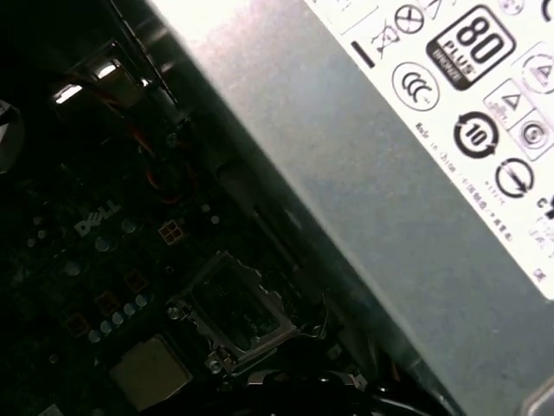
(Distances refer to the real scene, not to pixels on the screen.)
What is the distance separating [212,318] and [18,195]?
0.122 meters

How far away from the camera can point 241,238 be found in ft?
0.619

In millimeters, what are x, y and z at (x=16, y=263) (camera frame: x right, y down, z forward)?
(-140, 27, 181)

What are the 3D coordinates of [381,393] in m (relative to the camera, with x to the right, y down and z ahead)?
(0.028, 0.050, 0.093)

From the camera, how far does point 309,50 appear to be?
0.161 feet

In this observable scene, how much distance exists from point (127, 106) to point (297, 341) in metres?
0.148

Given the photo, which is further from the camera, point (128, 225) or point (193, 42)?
point (128, 225)

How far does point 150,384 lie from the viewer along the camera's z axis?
175 millimetres

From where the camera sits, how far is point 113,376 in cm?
17.5

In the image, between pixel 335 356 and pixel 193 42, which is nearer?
pixel 193 42

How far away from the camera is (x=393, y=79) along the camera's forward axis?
49 mm

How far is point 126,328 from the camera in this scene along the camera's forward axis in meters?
0.179

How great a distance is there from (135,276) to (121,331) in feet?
0.097

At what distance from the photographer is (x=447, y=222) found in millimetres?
48

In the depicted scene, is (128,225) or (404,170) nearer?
(404,170)

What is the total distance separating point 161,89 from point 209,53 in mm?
159

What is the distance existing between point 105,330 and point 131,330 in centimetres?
1.2

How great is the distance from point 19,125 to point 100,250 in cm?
8.4

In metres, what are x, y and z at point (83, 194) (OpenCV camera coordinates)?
(-0.106, -0.010, 0.185)

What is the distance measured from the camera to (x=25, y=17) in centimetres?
11.4

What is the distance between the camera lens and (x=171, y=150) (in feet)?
0.619
